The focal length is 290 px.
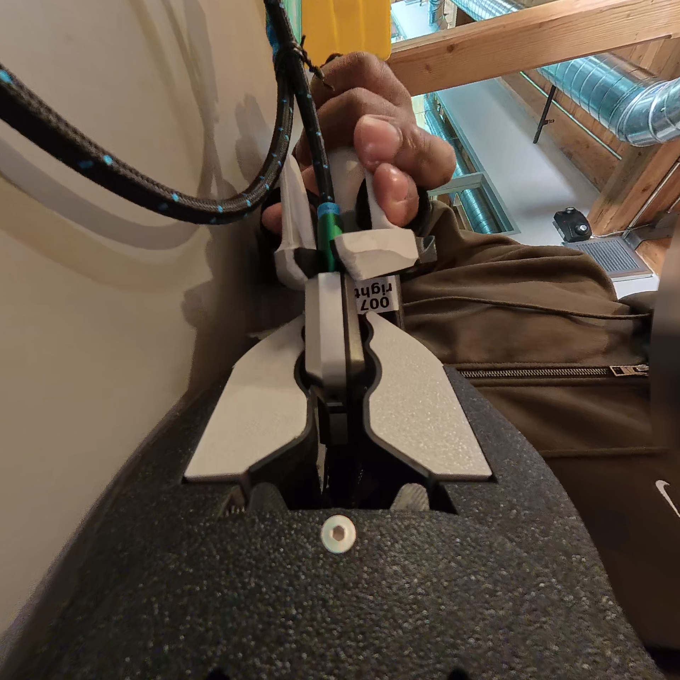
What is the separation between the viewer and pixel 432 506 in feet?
0.21

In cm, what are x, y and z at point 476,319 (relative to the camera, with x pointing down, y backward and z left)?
(-2.1, -30.5, -14.6)

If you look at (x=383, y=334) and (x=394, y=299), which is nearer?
(x=383, y=334)

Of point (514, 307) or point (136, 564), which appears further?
point (514, 307)

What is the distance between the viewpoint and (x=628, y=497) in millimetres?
208

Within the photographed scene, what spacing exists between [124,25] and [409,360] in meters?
0.13

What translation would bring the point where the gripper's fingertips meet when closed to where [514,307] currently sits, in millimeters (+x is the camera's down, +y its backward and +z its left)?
(-25, -162, -187)

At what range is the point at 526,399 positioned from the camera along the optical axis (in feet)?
0.83

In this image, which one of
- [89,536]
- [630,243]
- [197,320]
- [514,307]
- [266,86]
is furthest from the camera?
[630,243]

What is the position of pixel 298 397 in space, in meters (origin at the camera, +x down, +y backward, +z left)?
(0.017, -0.083, 0.012)

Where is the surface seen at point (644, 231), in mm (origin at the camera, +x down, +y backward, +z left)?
(-773, -2025, -2163)

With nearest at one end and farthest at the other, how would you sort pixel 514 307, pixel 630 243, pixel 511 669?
pixel 511 669
pixel 514 307
pixel 630 243

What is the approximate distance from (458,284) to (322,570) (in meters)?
0.36

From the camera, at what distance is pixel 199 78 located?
11.9cm

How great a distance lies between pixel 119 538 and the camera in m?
0.05

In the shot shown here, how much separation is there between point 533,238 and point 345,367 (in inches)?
112.06

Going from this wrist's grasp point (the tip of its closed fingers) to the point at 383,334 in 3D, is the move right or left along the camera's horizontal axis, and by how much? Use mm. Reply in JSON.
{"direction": "right", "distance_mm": 17}

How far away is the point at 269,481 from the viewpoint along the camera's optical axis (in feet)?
0.22

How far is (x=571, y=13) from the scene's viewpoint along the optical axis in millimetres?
1215

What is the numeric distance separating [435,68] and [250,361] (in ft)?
6.12

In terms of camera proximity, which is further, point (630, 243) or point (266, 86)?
point (630, 243)

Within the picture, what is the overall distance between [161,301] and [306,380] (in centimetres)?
5.0

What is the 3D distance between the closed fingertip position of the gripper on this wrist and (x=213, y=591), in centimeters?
11.3

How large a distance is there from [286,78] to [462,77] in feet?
6.01

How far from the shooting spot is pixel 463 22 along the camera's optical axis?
4.20 meters

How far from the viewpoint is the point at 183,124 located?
0.10m

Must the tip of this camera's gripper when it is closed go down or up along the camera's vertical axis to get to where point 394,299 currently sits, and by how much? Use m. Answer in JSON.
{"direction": "up", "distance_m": 0.023}
